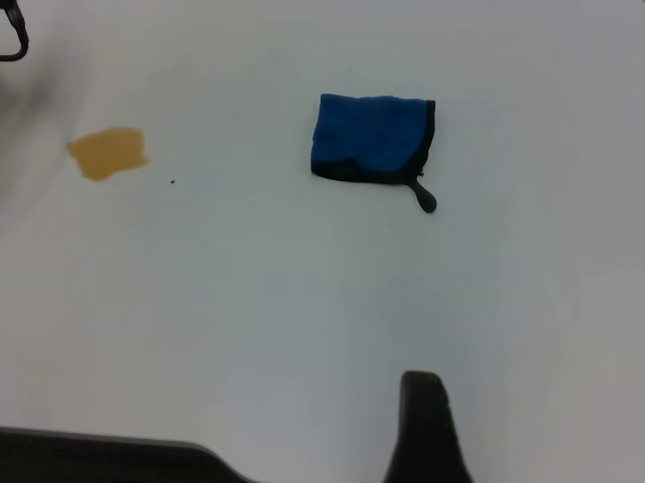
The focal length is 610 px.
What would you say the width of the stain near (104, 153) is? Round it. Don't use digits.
Seven centimetres.
